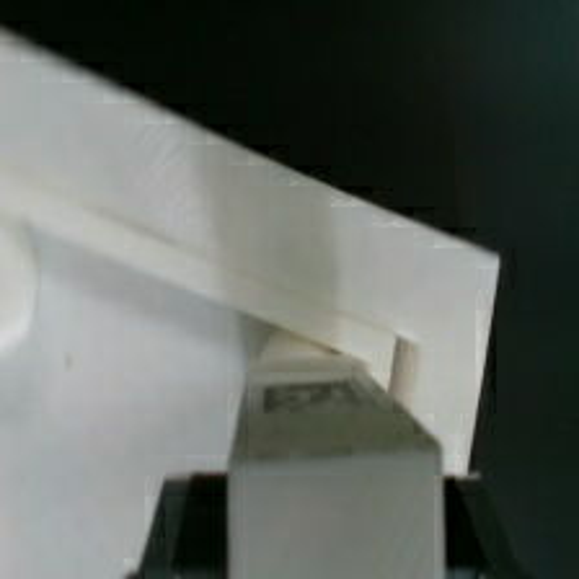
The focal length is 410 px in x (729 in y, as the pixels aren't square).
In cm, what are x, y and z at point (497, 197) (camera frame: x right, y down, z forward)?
(7.4, -1.8, 14.8)

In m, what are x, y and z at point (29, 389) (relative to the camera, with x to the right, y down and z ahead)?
(-0.097, 0.021, 0.150)

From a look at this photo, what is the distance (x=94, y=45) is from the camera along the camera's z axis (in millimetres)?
141

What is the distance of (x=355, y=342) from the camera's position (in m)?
0.124

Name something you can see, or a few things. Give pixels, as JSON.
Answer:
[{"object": "leg", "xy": [324, 466]}]

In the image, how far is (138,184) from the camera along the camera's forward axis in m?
0.119

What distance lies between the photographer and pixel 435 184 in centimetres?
14.8

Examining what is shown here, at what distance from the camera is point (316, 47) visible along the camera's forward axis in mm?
143

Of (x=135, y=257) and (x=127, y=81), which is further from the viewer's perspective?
(x=127, y=81)

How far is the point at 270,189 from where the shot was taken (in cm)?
12.0

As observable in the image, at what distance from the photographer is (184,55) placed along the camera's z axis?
0.466 ft

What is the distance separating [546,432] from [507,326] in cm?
2.9

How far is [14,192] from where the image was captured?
0.395 ft

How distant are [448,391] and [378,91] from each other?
0.205 ft

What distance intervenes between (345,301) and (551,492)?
10.0 centimetres

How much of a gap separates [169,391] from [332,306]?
0.066 metres
